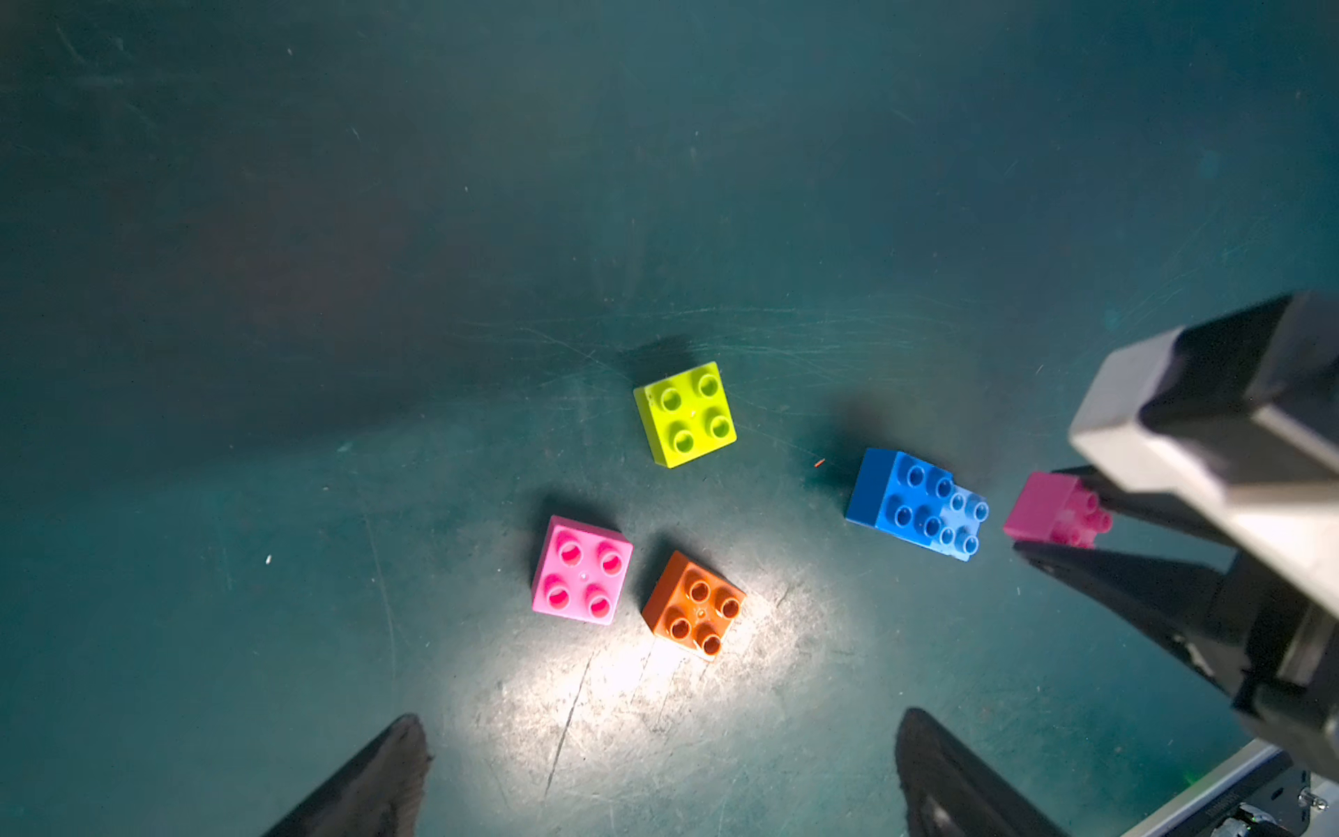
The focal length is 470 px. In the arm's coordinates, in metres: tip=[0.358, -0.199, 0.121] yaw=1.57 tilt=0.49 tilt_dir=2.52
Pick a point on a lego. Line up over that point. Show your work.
Lego: pixel (588, 553)
Where the gripper would land: (598, 557)
Gap right in the picture ≈ -0.003 m
Gap up in the picture ≈ 0.001 m
Picture right, in the arm's axes = (cos(yaw), sin(yaw)) = (cos(1.57), sin(1.57)) = (0.001, 1.000)
Picture up, in the arm's axes = (-sin(yaw), cos(yaw)) = (-1.000, 0.001)
Move = gap right * picture right + gap up * picture up = -0.003 * (0.001, 1.000) + 0.001 * (-1.000, 0.001) = (-0.001, -0.003) m
Target = tip + move = (0.358, -0.199) + (-0.001, -0.003) = (0.357, -0.202) m
Distance to move = sqrt((-0.001)^2 + (-0.003)^2) = 0.003 m
Lined up before moving (within 0.02 m)? 0.003 < 0.02, so yes
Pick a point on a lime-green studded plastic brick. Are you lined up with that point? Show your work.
Lime-green studded plastic brick: pixel (681, 405)
Where the gripper would land: (598, 557)
Gap right in the picture ≈ 0.032 m
Gap up in the picture ≈ 0.053 m
Picture right, in the arm's axes = (cos(yaw), sin(yaw)) = (cos(1.57), sin(1.57)) = (0.001, 1.000)
Picture up, in the arm's axes = (-sin(yaw), cos(yaw)) = (-1.000, 0.001)
Move = gap right * picture right + gap up * picture up = 0.032 * (0.001, 1.000) + 0.053 * (-1.000, 0.001) = (-0.053, 0.032) m
Target = tip + move = (0.358, -0.199) + (-0.053, 0.032) = (0.305, -0.167) m
Distance to move = sqrt((-0.053)^2 + 0.032^2) = 0.062 m
Lined up (within 0.02 m)? 0.062 >= 0.02, so no
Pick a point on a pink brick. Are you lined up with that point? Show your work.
Pink brick: pixel (1057, 513)
Where the gripper would land: (598, 557)
Gap right in the picture ≈ 0.196 m
Gap up in the picture ≈ 0.009 m
Picture right, in the arm's axes = (cos(yaw), sin(yaw)) = (cos(1.57), sin(1.57)) = (0.001, 1.000)
Picture up, in the arm's axes = (-sin(yaw), cos(yaw)) = (-1.000, 0.001)
Move = gap right * picture right + gap up * picture up = 0.196 * (0.001, 1.000) + 0.009 * (-1.000, 0.001) = (-0.009, 0.196) m
Target = tip + move = (0.358, -0.199) + (-0.009, 0.196) = (0.349, -0.003) m
Distance to move = sqrt((-0.009)^2 + 0.196^2) = 0.196 m
Lined up (within 0.02 m)? 0.196 >= 0.02, so no
